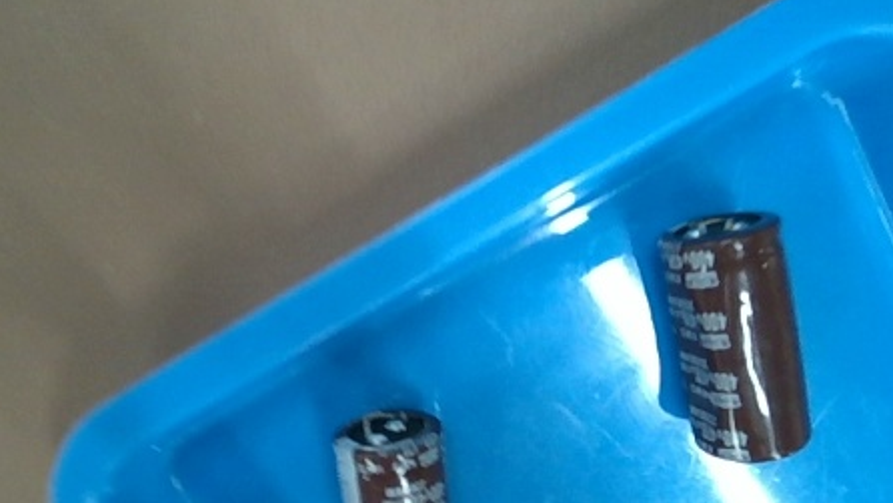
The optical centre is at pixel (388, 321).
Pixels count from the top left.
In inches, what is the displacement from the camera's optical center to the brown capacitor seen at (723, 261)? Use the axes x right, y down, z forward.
(3.2, -0.6, 7.4)

